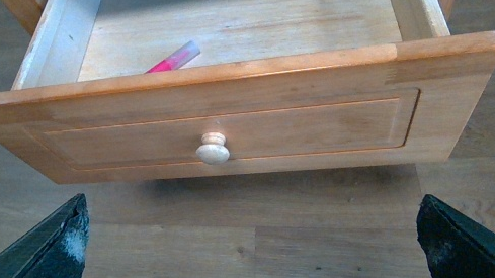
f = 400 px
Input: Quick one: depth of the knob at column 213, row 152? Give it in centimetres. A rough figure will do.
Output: I'd estimate 30 cm.
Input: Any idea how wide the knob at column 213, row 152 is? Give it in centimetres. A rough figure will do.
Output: Around 2 cm across.
